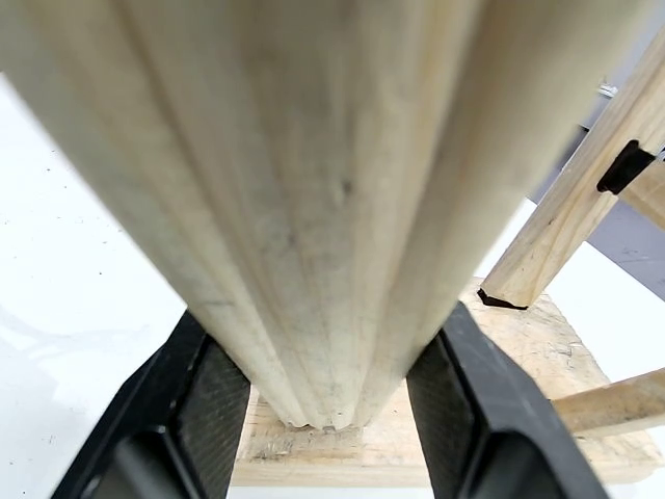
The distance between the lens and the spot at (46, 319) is 173 mm.
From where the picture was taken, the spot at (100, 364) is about 161 mm away.
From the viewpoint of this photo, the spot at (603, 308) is 266 mm away.
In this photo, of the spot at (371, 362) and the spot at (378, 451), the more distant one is the spot at (378, 451).
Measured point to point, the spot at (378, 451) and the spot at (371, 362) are 71 mm apart.
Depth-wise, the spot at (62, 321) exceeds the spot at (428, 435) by 105 mm.
